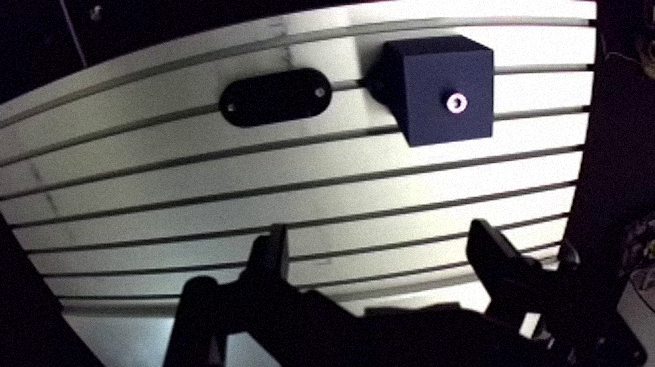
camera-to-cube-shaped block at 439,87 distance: 10.4 inches.
